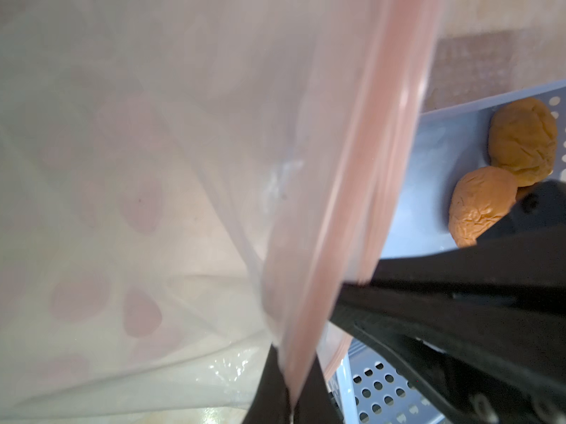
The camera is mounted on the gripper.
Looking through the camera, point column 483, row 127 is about 0.27 metres away.
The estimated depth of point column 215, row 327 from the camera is 0.22 metres.
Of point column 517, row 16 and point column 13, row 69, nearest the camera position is point column 13, row 69.
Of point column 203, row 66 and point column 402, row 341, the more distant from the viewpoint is point column 203, row 66.
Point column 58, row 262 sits 0.17 metres from the camera.
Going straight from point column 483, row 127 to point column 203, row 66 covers 0.31 metres.
